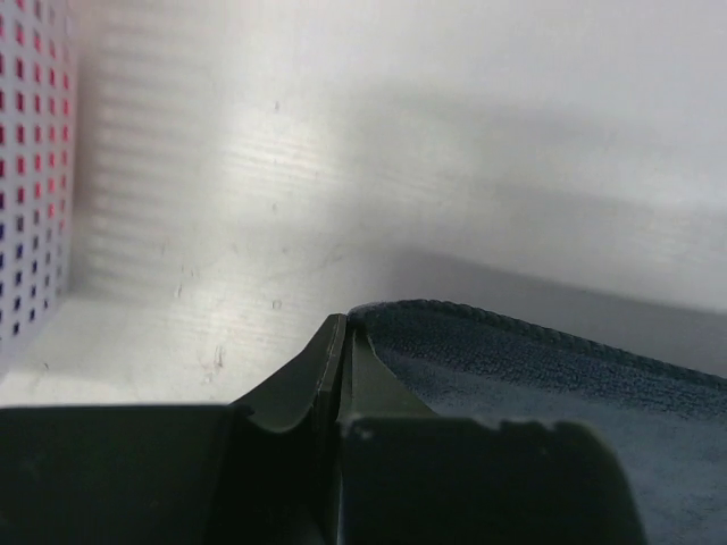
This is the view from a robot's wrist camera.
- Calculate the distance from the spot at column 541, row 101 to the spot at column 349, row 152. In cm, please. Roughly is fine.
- about 9 centimeters
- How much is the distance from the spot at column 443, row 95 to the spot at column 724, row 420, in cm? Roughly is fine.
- about 22 centimeters
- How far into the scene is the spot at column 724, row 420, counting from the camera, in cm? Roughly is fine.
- about 23 centimeters
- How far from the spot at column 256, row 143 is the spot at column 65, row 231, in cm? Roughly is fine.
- about 10 centimeters
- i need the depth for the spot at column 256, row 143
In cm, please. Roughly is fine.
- about 21 centimeters
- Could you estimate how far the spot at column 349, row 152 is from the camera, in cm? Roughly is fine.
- about 21 centimeters
